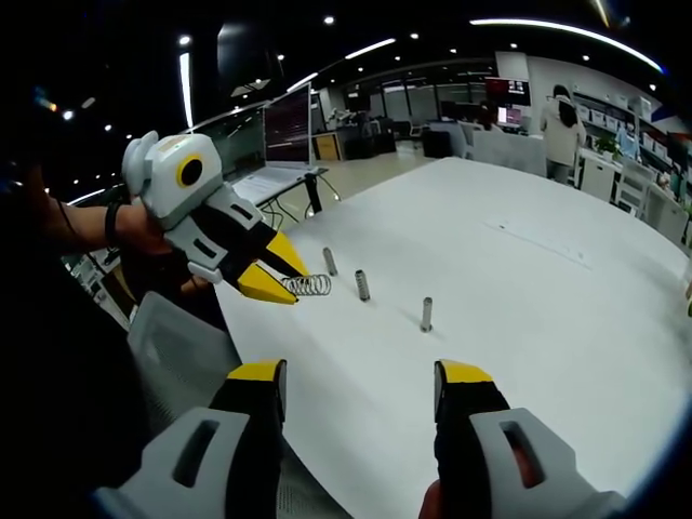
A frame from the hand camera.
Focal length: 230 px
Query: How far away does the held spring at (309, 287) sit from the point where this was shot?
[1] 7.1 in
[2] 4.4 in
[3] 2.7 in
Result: [1] 7.1 in
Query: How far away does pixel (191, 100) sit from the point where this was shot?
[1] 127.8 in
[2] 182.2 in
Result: [1] 127.8 in
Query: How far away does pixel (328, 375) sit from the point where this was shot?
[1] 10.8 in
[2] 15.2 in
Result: [1] 10.8 in
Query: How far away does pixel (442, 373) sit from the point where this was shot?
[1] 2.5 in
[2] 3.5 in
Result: [2] 3.5 in
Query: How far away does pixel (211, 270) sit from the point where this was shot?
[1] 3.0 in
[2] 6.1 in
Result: [2] 6.1 in
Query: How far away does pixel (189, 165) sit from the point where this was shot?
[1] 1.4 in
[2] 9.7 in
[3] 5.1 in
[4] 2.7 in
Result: [3] 5.1 in
